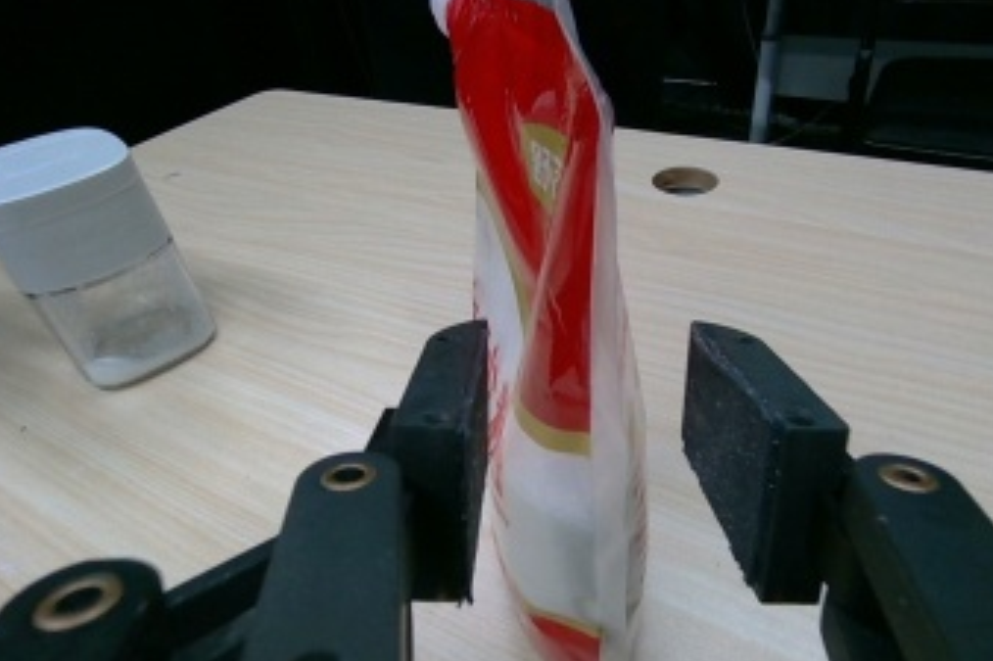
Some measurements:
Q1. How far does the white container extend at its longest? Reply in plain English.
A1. Best guess, 13.6 centimeters.

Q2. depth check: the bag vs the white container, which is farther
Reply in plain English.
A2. The white container is the farther one.

